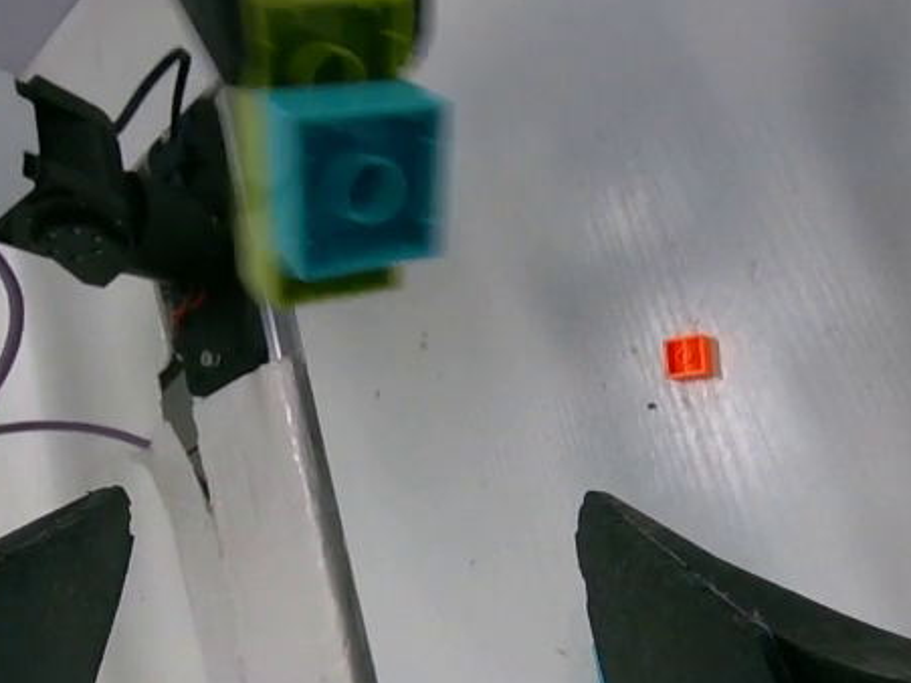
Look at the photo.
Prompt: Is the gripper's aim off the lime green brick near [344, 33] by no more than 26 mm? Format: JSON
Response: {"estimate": false}

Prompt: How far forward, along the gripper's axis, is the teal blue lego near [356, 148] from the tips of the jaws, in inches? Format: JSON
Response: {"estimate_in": 2.0}

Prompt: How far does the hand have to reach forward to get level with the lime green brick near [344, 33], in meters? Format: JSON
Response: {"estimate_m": 0.074}

